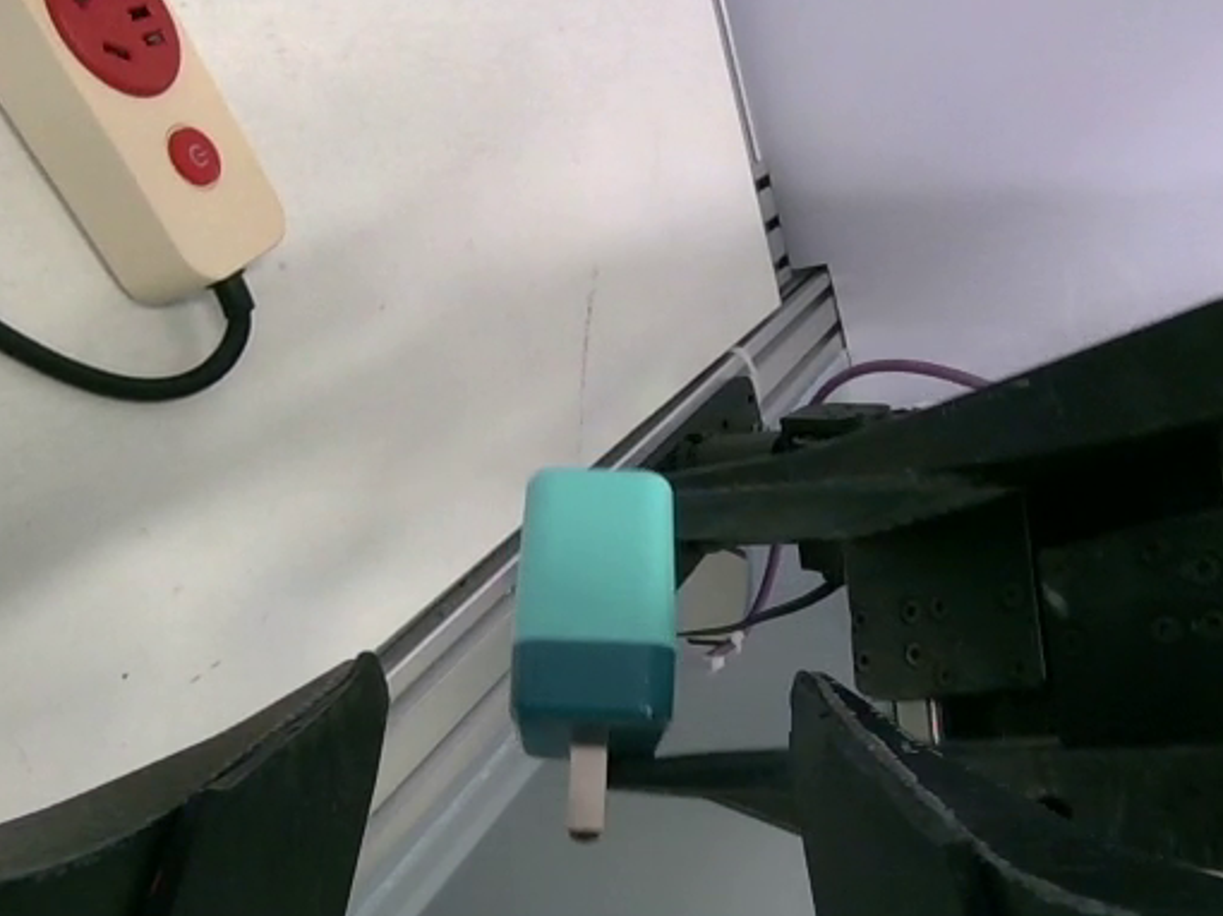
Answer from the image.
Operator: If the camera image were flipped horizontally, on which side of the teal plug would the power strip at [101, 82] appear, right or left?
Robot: right
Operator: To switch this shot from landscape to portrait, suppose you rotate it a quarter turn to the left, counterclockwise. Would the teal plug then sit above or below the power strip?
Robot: above
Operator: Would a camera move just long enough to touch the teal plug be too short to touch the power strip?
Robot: yes
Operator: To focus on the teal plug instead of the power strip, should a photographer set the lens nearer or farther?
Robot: nearer
